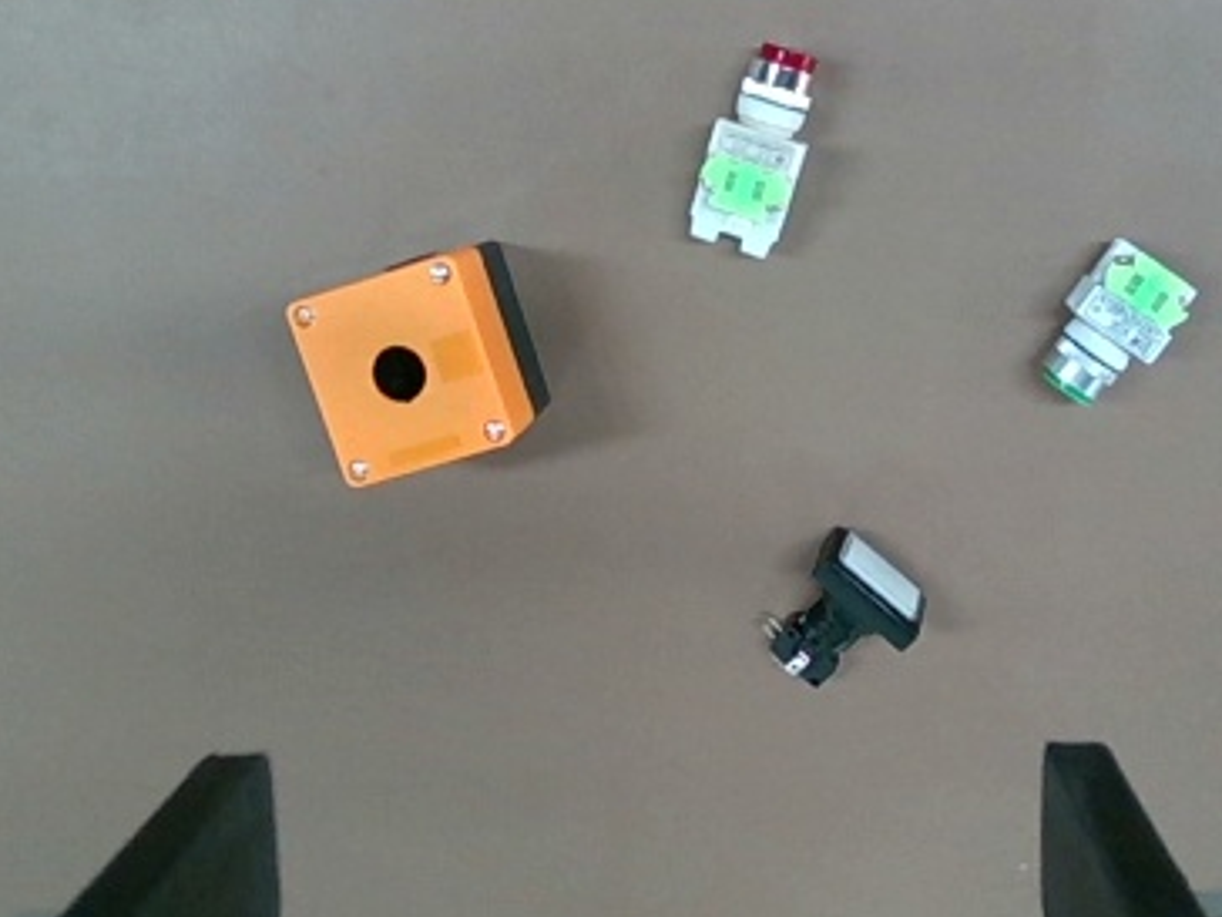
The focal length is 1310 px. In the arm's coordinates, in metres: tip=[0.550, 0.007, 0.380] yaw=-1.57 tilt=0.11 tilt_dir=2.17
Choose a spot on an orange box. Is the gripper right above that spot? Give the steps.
Orange box: at (421, 357)
Where the gripper would land: (811, 295)
Offset right in the image ≈ -0.145 m
Offset up in the image ≈ -0.013 m
Image right, in the arm's axes = (cos(yaw), sin(yaw)) = (cos(-1.57), sin(-1.57)) = (0.001, -1.000)
Image up, in the arm's axes = (-sin(yaw), cos(yaw)) = (1.000, 0.001)
Move = offset right × image right + offset up × image up = -0.145 × (0.001, -1.000) + (-0.013) × (1.000, 0.001) = (-0.013, 0.145) m
New position = tip + move = (0.550, 0.007) + (-0.013, 0.145) = (0.537, 0.152) m
Length of the move = √((-0.013)² + 0.145²) = 0.146 m
Lined up (within 0.02 m)? 0.146 ≥ 0.02, so no
